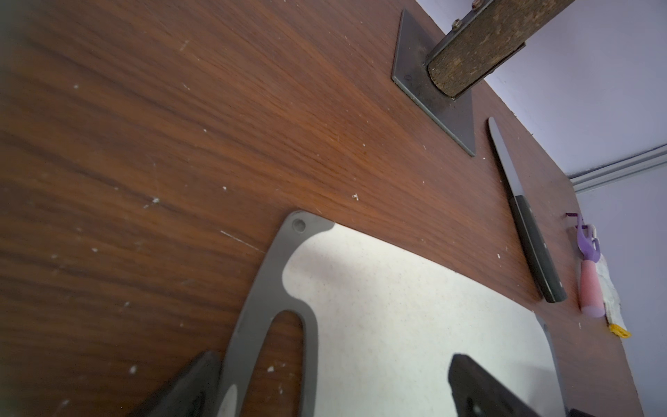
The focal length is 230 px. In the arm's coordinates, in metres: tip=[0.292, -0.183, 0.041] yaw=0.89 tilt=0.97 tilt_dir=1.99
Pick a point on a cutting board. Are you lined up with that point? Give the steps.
Cutting board: at (387, 310)
Spot straight below the gripper: (304, 348)
Error right in the picture ≈ 0.058 m
Error up in the picture ≈ 0.017 m
Picture right, in the arm's axes = (cos(yaw), sin(yaw)) = (cos(0.89), sin(0.89)) = (0.629, 0.777)
Picture up, in the arm's axes = (-sin(yaw), cos(yaw)) = (-0.777, 0.629)
Move = error right × picture right + error up × picture up = 0.058 × (0.629, 0.777) + 0.017 × (-0.777, 0.629) = (0.023, 0.056) m
Target = tip + move = (0.292, -0.183) + (0.023, 0.056) = (0.315, -0.127) m
Distance to move = √(0.023² + 0.056²) = 0.061 m
Lined up (within 0.02 m)? 0.061 ≥ 0.02, so no
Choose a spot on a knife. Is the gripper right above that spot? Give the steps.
Knife: at (540, 264)
Spot straight below the gripper: (304, 348)
Error right in the picture ≈ 0.311 m
Error up in the picture ≈ 0.070 m
Picture right, in the arm's axes = (cos(yaw), sin(yaw)) = (cos(0.89), sin(0.89)) = (0.629, 0.777)
Picture up, in the arm's axes = (-sin(yaw), cos(yaw)) = (-0.777, 0.629)
Move = error right × picture right + error up × picture up = 0.311 × (0.629, 0.777) + 0.070 × (-0.777, 0.629) = (0.141, 0.286) m
Target = tip + move = (0.292, -0.183) + (0.141, 0.286) = (0.433, 0.103) m
Distance to move = √(0.141² + 0.286²) = 0.319 m
Lined up (within 0.02 m)? 0.319 ≥ 0.02, so no
